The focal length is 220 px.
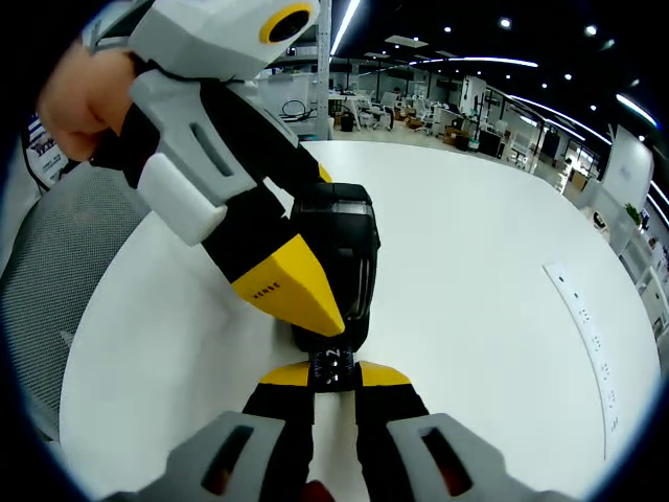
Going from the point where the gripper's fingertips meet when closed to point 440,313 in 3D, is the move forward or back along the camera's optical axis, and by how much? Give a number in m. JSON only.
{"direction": "forward", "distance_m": 0.030}

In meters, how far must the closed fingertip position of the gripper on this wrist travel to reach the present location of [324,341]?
0.022

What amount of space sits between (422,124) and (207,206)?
5.289m

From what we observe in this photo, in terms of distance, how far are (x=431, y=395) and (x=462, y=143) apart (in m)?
4.699

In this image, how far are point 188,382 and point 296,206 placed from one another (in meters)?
0.135

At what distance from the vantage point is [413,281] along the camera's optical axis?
178mm

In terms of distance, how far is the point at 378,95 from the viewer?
14.097ft

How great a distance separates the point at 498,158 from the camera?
346.4cm

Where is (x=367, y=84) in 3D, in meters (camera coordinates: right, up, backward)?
(0.699, 4.269, -4.188)

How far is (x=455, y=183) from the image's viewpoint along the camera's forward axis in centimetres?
34.2

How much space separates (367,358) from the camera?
130 mm

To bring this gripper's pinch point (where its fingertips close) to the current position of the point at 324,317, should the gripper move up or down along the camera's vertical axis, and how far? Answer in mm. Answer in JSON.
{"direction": "up", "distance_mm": 39}

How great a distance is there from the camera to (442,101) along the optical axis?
4204 mm

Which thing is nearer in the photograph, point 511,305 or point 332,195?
point 332,195

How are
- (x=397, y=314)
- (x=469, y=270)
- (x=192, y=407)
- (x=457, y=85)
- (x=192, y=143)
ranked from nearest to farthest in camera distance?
(x=192, y=143), (x=192, y=407), (x=397, y=314), (x=469, y=270), (x=457, y=85)

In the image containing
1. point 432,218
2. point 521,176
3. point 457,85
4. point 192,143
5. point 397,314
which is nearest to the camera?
point 192,143

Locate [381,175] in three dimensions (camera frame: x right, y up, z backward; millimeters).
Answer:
(68, 134, -337)

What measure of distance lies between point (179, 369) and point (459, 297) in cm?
22.5

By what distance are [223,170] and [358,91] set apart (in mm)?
5386

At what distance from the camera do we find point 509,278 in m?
0.181

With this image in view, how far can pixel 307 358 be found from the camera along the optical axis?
0.129 metres

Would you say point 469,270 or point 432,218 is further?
point 432,218

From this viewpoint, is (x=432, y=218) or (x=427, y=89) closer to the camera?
(x=432, y=218)

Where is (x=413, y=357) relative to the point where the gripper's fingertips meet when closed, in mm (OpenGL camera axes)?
(45, -4, -4)

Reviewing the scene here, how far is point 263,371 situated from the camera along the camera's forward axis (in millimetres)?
120

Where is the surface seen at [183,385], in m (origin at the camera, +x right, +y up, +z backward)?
(-0.104, -0.086, -0.103)

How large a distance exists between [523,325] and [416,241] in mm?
139
